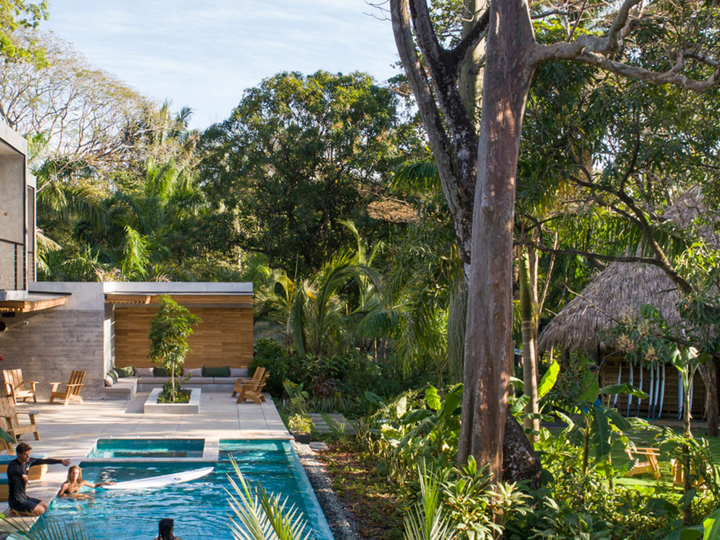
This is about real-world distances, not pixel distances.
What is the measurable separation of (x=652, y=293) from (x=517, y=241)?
8.93 m

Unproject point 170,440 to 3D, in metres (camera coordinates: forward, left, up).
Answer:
(15.72, 3.56, -3.21)

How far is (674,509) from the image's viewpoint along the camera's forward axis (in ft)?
31.6

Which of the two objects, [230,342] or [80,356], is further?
[230,342]

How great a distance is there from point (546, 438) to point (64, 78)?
2822 centimetres

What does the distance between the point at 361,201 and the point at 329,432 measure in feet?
37.0

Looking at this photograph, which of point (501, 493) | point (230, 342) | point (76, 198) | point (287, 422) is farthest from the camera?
point (76, 198)

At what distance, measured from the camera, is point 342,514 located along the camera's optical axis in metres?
11.4

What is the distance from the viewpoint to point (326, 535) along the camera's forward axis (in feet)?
34.2

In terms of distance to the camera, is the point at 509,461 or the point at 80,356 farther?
the point at 80,356

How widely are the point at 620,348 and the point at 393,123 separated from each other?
9893 mm

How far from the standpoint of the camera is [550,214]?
14915 mm

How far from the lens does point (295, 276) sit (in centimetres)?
2723

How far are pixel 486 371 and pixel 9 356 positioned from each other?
14.8 m

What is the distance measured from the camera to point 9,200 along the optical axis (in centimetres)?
1635

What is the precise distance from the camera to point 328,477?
13.5 m

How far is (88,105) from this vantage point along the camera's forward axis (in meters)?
35.3

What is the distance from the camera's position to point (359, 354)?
78.3ft

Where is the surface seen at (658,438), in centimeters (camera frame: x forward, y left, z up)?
(1264, -408, -233)

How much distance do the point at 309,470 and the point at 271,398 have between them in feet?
25.9

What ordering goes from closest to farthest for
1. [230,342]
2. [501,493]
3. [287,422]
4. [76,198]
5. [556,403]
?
[501,493]
[556,403]
[287,422]
[230,342]
[76,198]

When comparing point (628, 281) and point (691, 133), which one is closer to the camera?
point (691, 133)

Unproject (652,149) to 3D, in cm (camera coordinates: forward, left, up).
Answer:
(1131, -362, 153)
